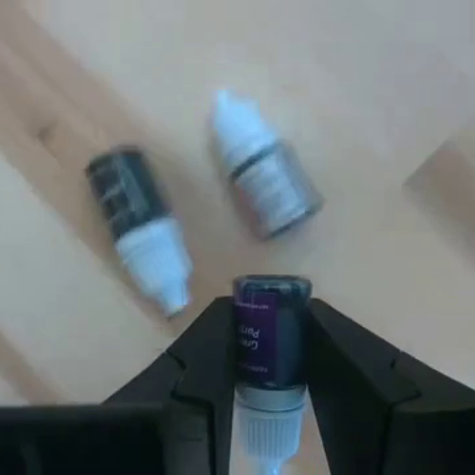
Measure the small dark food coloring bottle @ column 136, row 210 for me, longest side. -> 49 mm.
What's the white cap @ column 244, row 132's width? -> 15 mm.
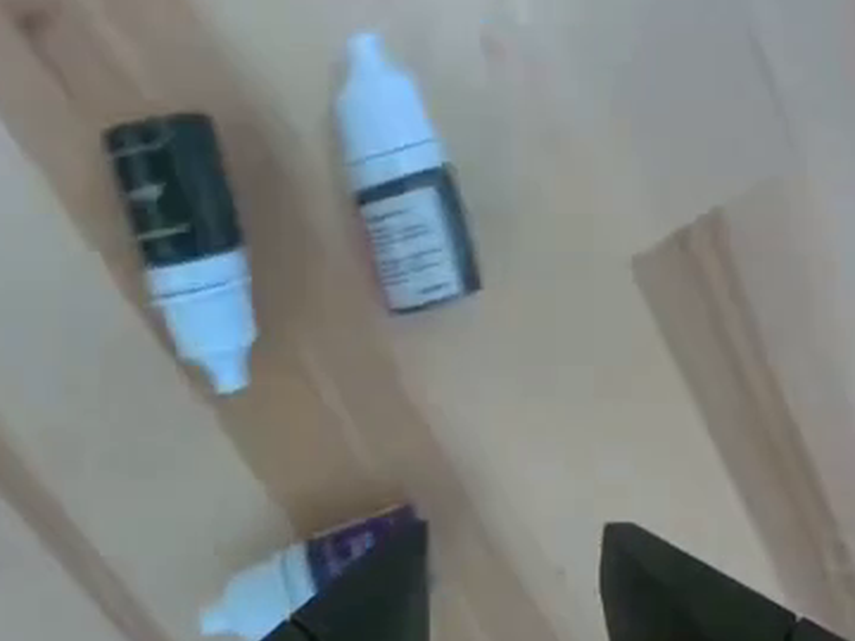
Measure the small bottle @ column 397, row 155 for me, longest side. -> 48 mm.
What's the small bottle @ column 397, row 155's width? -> 17 mm.
